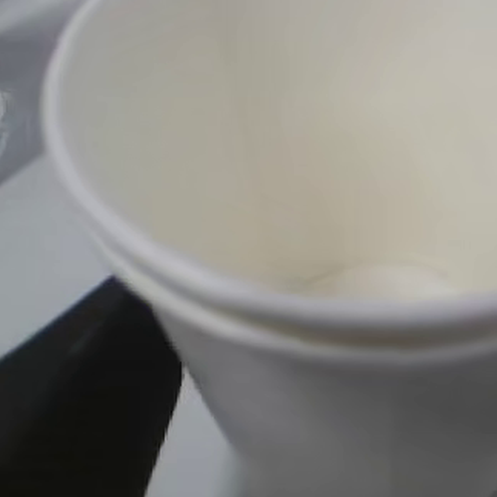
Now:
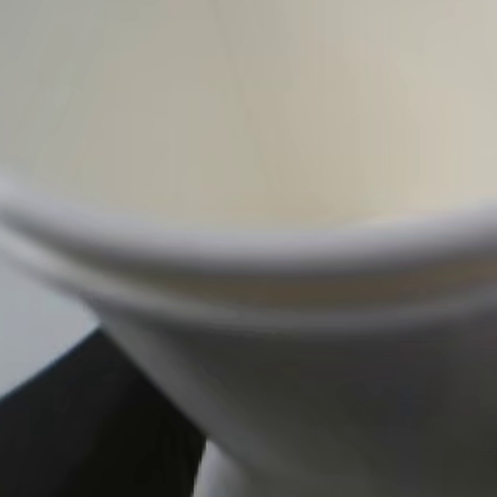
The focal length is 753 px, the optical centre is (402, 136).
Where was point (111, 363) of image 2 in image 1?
on the gripper
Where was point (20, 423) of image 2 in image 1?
on the gripper
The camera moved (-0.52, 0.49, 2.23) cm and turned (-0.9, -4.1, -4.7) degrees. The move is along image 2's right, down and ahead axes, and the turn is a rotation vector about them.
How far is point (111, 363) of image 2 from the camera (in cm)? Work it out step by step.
Match in image 1: it moves with the camera, so can't triangulate
Depth by eye ~ 8.4 cm
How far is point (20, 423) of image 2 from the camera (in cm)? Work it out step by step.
Match in image 1: it moves with the camera, so can't triangulate
Depth by eye ~ 7.3 cm
